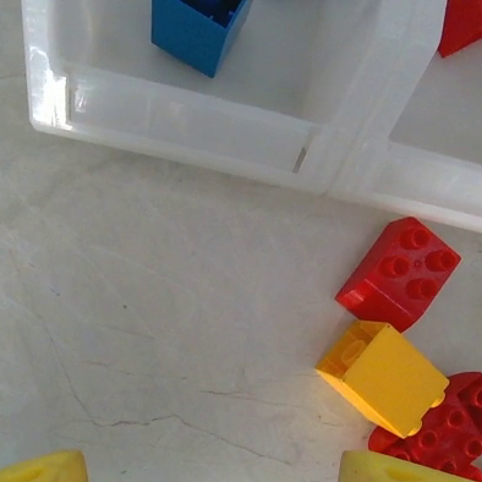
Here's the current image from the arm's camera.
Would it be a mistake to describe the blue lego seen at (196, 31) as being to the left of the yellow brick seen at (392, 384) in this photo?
no
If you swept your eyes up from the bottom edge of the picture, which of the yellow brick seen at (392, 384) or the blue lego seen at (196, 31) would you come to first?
the yellow brick
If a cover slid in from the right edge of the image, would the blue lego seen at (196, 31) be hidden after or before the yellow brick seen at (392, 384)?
after
